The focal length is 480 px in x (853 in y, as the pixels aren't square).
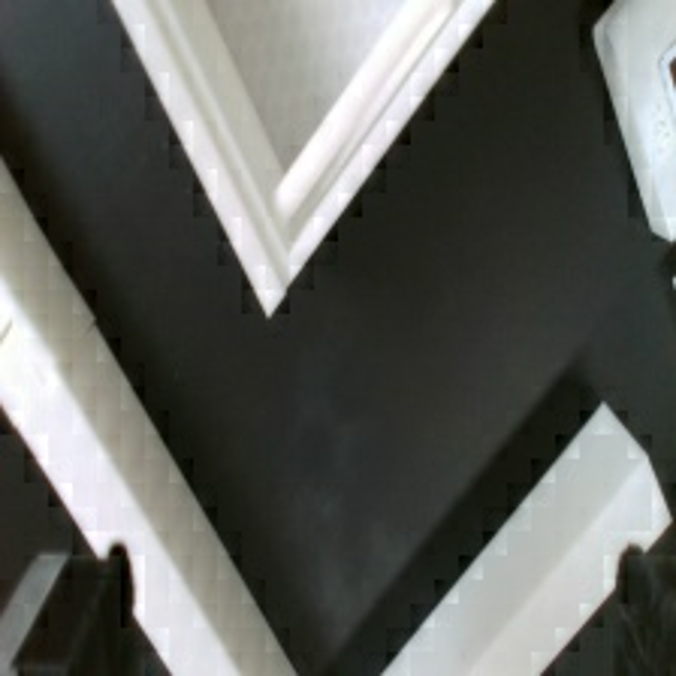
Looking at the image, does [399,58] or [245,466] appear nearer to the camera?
[399,58]

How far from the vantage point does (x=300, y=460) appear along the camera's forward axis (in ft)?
0.672

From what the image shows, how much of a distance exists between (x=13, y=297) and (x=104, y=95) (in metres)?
0.051

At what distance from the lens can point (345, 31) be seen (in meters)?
0.177

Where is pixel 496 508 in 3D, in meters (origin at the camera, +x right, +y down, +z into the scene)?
(0.068, 0.044, 0.212)

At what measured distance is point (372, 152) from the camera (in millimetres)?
127

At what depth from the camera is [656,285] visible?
0.651ft

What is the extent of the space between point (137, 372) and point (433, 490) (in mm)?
128

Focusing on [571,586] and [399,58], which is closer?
[399,58]

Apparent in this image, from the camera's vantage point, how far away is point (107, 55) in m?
0.176

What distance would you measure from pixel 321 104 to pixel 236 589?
0.391ft

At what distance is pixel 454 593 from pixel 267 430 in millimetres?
93

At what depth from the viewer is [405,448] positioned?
0.675 ft

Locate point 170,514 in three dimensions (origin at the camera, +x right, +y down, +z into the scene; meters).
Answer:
(-0.067, 0.040, 0.186)

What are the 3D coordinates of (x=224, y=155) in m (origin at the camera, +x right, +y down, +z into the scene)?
(-0.031, -0.026, 0.126)

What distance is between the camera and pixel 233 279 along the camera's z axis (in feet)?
0.627

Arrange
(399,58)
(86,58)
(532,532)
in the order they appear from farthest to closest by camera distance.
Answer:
(532,532)
(86,58)
(399,58)

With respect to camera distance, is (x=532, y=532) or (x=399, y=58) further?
(x=532, y=532)

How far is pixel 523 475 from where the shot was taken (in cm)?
21.0

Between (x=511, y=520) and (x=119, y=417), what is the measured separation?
164mm

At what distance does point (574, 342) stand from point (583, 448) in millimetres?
25

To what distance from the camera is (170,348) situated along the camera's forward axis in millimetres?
195

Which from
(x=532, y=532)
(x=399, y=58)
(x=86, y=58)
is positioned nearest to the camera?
(x=399, y=58)
